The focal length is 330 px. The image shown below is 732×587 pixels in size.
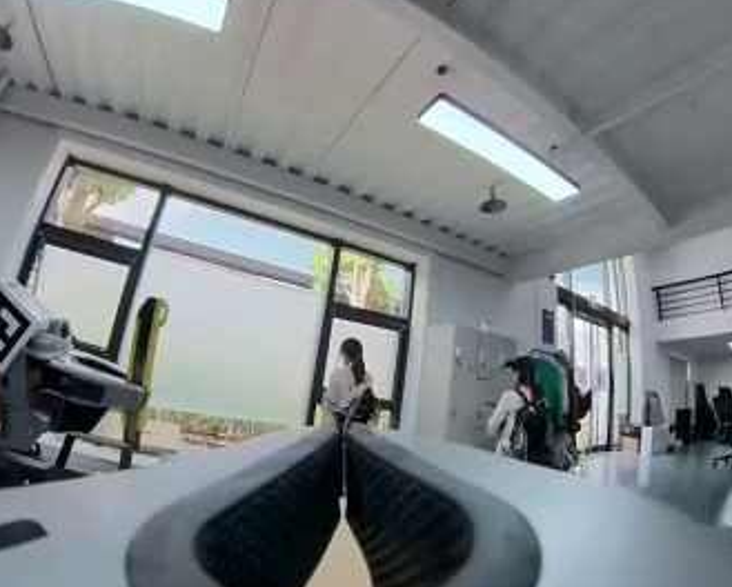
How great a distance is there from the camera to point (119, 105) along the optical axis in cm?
201.7

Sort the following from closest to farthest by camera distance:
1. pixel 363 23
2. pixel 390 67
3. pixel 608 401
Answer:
1. pixel 363 23
2. pixel 390 67
3. pixel 608 401

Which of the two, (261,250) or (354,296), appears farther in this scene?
(354,296)

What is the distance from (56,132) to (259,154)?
1.753 meters

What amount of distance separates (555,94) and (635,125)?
65.1 centimetres

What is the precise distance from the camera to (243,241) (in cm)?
294.8

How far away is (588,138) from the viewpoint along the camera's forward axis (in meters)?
1.662

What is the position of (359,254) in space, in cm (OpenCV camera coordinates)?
(-7.0, -40.9, 353.3)

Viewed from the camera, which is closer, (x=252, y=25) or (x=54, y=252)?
(x=252, y=25)

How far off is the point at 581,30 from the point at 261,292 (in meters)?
2.953

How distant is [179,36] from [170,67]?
29.6 centimetres

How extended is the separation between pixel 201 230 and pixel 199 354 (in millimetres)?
1095

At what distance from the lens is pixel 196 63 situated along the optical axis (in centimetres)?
164.8

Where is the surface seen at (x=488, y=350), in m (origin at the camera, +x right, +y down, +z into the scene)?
(1.161, 0.549, 3.137)

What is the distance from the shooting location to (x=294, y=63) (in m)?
1.649

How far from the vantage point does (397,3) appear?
107.3cm

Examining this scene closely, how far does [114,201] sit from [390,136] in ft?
7.816

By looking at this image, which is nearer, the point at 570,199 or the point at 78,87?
the point at 78,87

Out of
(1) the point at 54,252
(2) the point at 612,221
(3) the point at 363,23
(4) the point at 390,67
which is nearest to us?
(3) the point at 363,23

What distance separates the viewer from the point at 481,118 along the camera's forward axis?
1.508 m

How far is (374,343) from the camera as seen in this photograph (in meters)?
3.445

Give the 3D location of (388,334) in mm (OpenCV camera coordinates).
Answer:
(233, 433, 3528)

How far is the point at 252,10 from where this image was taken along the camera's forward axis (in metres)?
1.303
